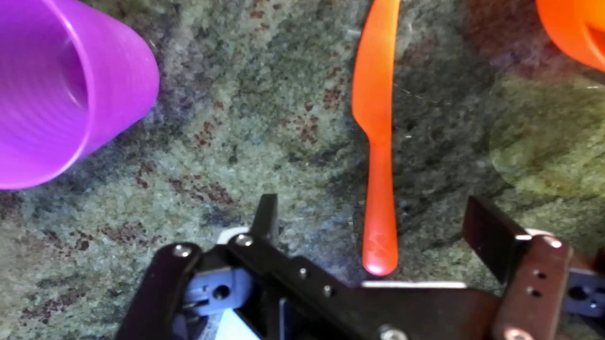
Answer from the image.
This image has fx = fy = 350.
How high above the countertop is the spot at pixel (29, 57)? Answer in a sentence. Its height is 2.4 cm.
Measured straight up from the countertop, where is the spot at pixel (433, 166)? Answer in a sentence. It's 0.0 cm up.
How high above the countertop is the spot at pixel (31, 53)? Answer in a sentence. Its height is 2.3 cm.
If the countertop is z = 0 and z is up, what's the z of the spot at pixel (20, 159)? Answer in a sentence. It's 6.6 cm up.
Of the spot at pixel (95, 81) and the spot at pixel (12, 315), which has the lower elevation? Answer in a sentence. The spot at pixel (12, 315) is lower.
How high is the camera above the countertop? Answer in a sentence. It's 20.5 cm up.
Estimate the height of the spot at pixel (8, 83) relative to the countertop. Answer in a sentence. Its height is 3.8 cm.
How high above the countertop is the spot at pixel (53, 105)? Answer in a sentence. It's 1.9 cm up.
